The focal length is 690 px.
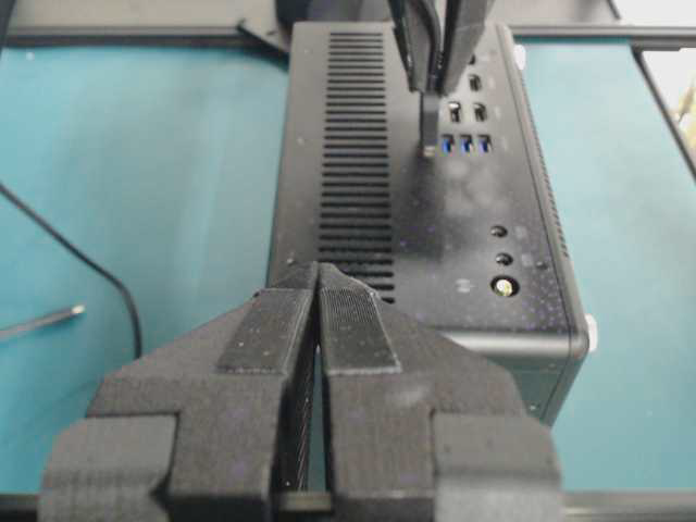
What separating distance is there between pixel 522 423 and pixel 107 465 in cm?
4.8

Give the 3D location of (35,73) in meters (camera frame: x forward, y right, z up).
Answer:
(0.671, -0.291, 0.178)

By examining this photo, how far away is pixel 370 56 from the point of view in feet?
1.15

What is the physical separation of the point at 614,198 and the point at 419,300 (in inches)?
14.55

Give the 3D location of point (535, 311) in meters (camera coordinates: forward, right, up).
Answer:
(0.248, 0.072, -0.020)

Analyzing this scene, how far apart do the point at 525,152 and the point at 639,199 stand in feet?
1.00

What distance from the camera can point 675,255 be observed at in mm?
521

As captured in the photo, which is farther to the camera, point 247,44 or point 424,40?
point 247,44

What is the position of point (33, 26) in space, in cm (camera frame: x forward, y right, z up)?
(70.2, -30.8, 23.4)

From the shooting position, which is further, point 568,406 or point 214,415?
point 568,406

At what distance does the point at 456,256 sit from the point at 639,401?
247 millimetres

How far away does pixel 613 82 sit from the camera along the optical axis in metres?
0.66

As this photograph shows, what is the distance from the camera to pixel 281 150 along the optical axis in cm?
30.5

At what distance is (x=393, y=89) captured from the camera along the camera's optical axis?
333 mm

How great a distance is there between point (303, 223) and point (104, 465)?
20.2cm

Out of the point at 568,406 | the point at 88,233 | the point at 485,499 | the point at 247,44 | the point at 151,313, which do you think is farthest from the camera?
the point at 247,44

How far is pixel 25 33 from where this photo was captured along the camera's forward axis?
0.69 m

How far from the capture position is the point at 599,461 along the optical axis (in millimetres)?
414

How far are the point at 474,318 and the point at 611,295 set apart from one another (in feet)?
0.95

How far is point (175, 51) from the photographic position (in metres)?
0.69

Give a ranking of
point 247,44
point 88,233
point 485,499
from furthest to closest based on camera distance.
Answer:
point 247,44 → point 88,233 → point 485,499

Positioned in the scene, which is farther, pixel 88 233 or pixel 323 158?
pixel 88 233

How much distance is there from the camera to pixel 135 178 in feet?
1.87
